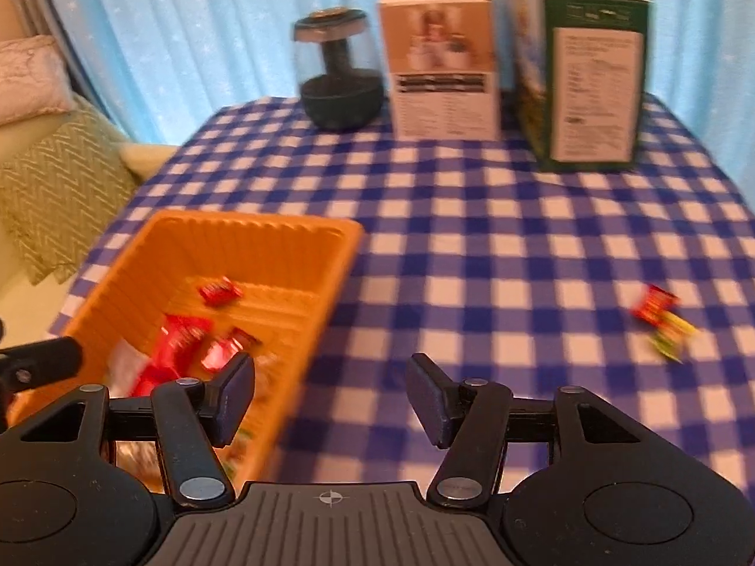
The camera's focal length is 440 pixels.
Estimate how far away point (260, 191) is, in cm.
51.8
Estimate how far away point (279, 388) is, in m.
0.25
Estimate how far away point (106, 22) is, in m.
1.08
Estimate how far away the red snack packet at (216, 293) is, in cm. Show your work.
Actual span ≈ 3.2 cm
Opposite edges: (203, 300), (235, 285)
Apparent span = √((235 − 203)² + (300 − 285)²) = 35 px
Depth = focal length × actual span ÷ apparent span = 440 × 3.2 ÷ 35 = 40.2 cm
